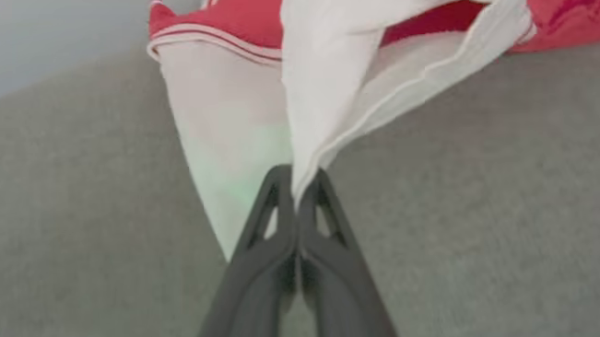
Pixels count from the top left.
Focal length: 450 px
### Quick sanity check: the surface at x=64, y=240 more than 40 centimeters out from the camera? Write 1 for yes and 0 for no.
0

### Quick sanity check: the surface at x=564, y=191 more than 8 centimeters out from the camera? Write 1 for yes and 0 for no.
1

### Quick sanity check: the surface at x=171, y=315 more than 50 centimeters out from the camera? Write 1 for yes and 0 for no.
0

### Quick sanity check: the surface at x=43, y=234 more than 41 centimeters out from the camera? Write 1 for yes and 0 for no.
0

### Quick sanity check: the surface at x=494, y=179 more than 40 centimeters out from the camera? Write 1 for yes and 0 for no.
0

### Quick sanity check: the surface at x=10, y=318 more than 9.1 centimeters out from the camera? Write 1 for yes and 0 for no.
1

